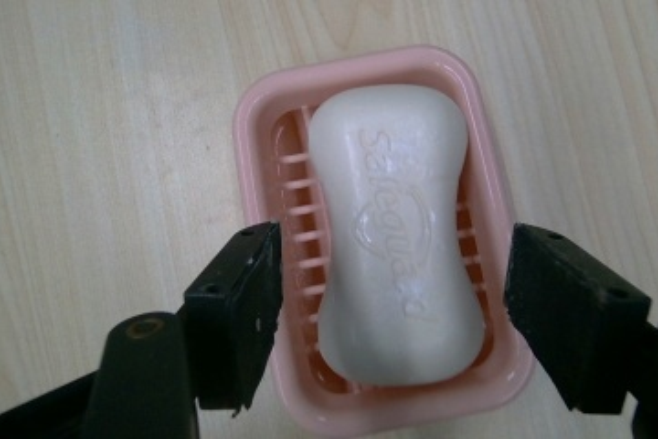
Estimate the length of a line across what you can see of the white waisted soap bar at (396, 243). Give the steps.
Real span ≈ 9.0 cm
Edge pixels: (389, 87), (403, 385)
Span in pixels = √((403 - 389)² + (385 - 87)²) = 298 px
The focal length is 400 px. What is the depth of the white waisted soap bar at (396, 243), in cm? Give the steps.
Distance = focal length · real span / span in pixels = 400 · 9.0 / 298 = 12.1 cm
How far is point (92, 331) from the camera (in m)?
0.159
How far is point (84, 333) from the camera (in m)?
0.159
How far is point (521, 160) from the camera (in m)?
0.163
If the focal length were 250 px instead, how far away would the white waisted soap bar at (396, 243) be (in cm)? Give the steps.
Distance = focal length · real span / span in pixels = 250 · 9.0 / 298 = 7.6 cm
